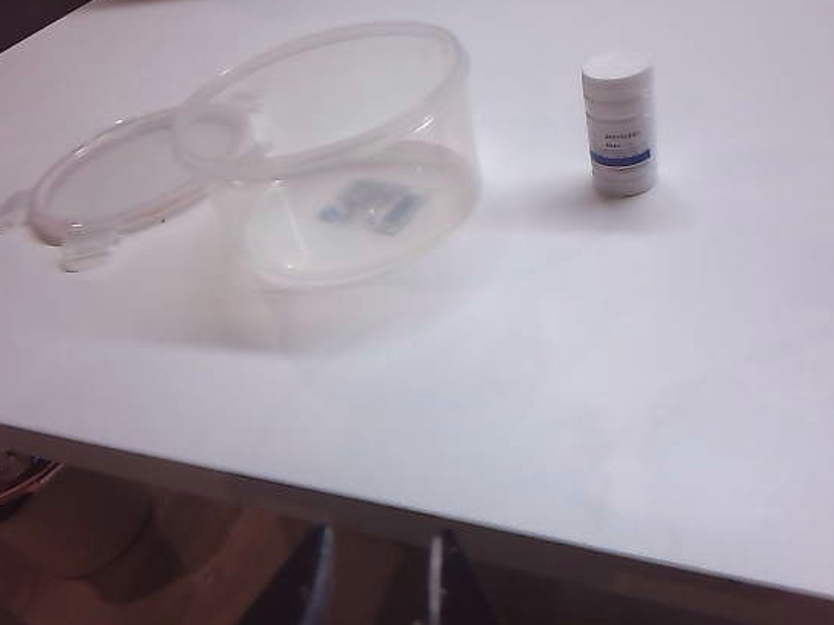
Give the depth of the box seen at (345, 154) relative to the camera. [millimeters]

303

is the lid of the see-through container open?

yes, the lid is flipped open to the left.

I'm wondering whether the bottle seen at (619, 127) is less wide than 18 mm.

no

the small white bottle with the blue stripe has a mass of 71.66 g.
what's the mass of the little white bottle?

71.66 g

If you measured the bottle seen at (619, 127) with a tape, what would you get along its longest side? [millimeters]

68

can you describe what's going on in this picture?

a clear plastic container with its lid open sits on a white tabletop, and a small white bottle with a blue stripe stands to its right. below the table edge it's dark and brownish, with the tips of two dark gripper fingers poking in at the bottom.

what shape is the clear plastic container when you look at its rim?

round, like an oval from this angle

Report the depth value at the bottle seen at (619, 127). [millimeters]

326

